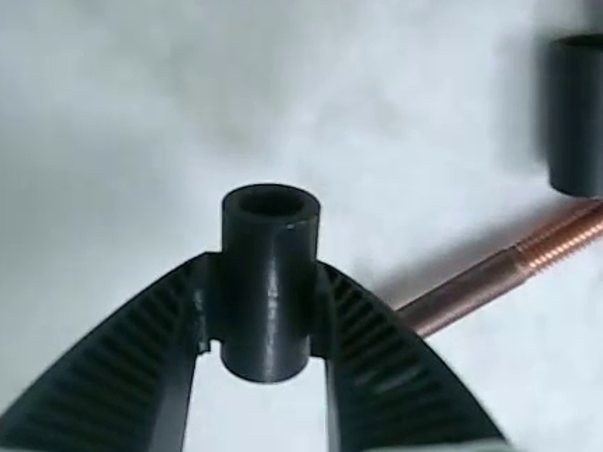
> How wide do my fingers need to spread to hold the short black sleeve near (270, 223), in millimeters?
I'd say 21 millimeters.
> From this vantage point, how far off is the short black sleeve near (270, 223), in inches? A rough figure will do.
5 inches or so.
